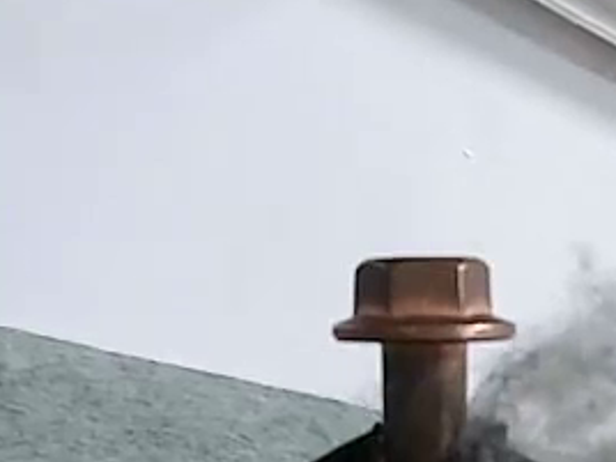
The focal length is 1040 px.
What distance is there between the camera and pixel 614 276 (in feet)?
1.921

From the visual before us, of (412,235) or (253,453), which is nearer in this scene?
(253,453)

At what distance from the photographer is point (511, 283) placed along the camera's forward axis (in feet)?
1.845

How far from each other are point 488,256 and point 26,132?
242 mm

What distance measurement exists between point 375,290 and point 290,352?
0.427 m

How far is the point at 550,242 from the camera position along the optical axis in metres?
0.561

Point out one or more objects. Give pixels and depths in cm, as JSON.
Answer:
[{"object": "bolt", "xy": [424, 318], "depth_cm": 10.8}]

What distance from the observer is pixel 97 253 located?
47.5cm

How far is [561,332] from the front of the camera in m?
0.589

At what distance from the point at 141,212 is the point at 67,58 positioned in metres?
0.075

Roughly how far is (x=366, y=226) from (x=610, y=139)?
0.470ft

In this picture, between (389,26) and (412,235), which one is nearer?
(389,26)

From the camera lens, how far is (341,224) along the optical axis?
1.679 feet

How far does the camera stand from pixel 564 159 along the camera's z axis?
0.542 metres

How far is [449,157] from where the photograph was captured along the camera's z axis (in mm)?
518

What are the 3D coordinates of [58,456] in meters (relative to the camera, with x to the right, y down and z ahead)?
(-0.093, 0.085, 0.396)

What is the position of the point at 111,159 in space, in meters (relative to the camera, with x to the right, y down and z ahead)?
(-0.083, -0.030, 0.459)
